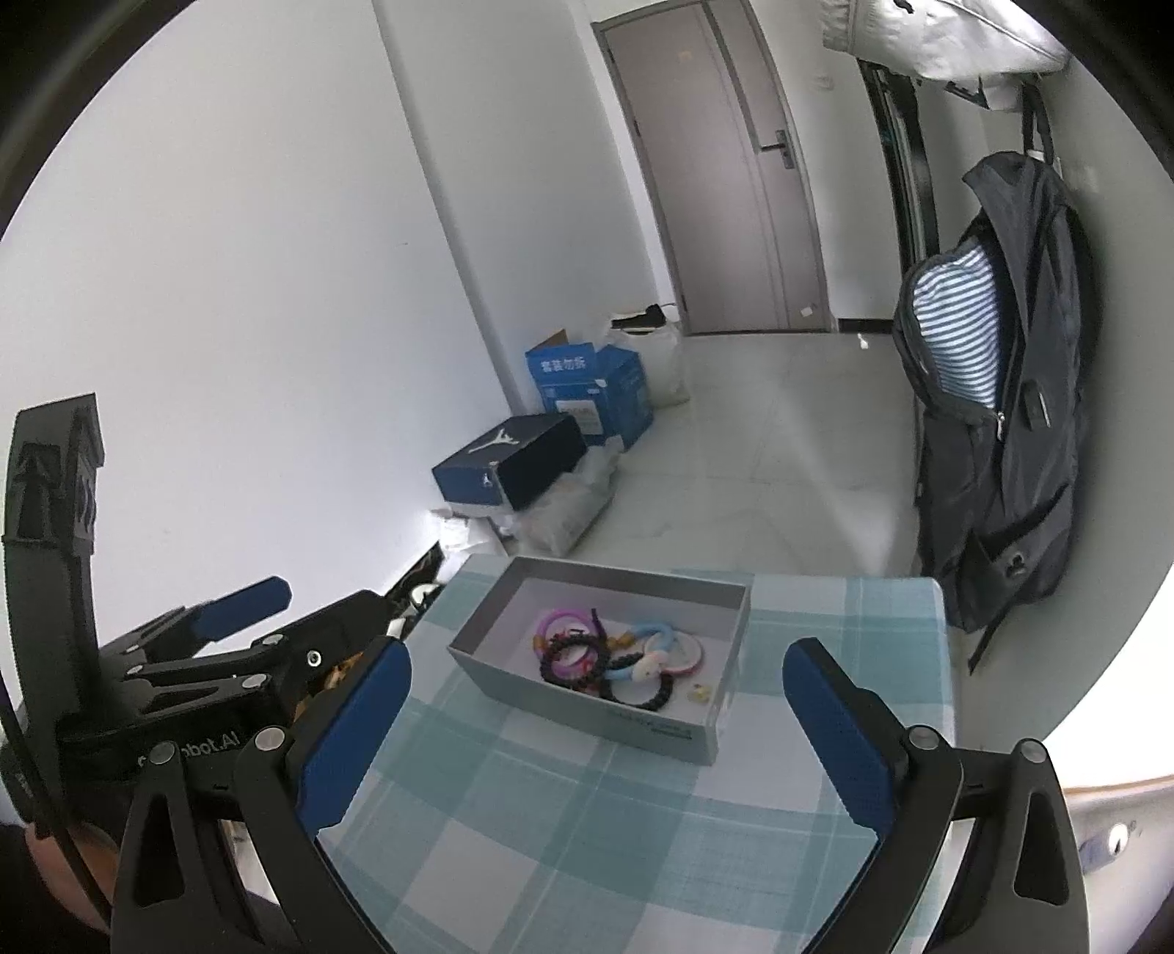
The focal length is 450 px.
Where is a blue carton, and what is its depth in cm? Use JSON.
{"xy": [601, 389], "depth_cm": 135.4}
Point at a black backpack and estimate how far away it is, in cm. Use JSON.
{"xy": [988, 492], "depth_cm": 29.9}
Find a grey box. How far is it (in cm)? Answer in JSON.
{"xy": [491, 647], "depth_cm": 32.3}
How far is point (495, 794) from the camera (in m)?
0.251
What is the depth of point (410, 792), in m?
0.259
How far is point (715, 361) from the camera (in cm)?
197.7
